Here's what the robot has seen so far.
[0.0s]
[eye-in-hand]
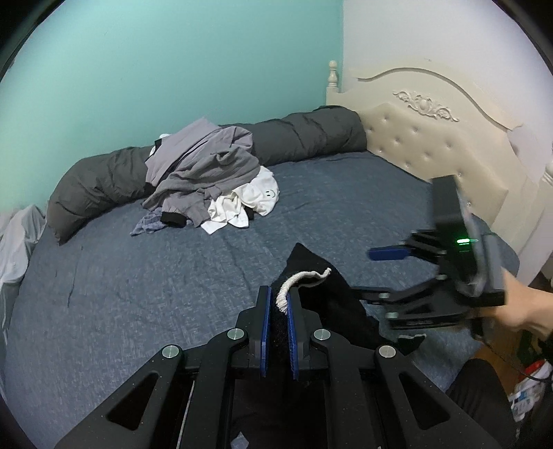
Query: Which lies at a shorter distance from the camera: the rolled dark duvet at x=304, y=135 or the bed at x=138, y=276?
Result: bed
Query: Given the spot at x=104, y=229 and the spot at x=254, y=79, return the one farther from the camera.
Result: spot at x=254, y=79
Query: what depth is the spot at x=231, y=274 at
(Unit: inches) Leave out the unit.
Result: 20.8
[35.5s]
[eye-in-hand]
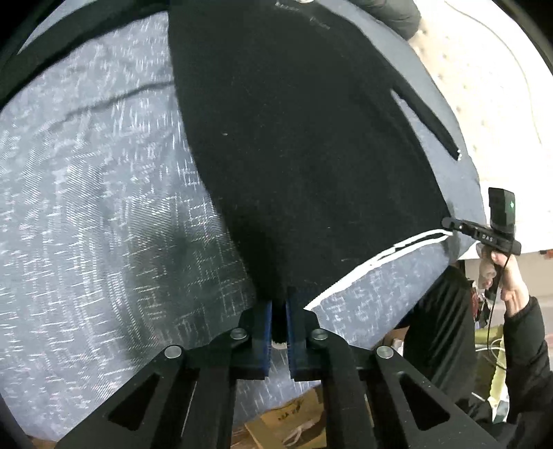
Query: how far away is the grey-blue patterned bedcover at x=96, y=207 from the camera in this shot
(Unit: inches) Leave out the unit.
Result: 3.9
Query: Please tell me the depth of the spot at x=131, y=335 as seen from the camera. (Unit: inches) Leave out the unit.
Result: 3.9
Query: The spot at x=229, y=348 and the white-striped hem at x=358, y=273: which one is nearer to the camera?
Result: spot at x=229, y=348
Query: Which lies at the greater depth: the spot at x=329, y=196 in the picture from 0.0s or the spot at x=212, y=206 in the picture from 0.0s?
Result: spot at x=329, y=196 in the picture from 0.0s
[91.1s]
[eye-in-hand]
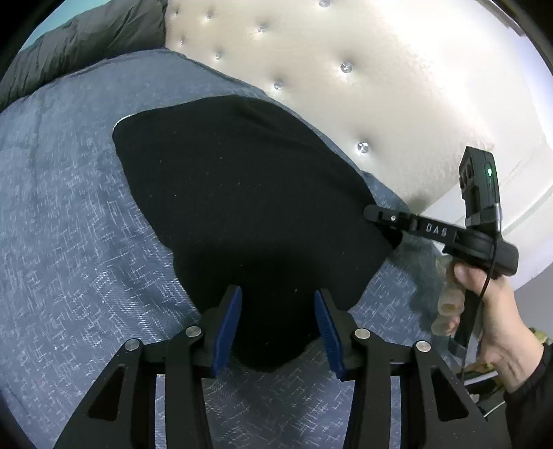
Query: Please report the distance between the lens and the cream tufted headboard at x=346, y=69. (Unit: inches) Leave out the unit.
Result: 9.2
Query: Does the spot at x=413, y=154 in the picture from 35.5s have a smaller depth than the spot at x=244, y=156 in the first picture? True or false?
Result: True
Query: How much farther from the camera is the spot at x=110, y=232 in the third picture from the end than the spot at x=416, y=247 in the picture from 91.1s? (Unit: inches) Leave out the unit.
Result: 14.6
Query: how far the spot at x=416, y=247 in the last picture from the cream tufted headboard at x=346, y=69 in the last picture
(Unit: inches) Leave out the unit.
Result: 11.2
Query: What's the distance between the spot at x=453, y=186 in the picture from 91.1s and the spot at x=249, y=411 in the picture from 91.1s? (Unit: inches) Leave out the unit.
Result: 14.7
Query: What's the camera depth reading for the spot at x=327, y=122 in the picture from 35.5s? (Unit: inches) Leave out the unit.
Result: 7.6
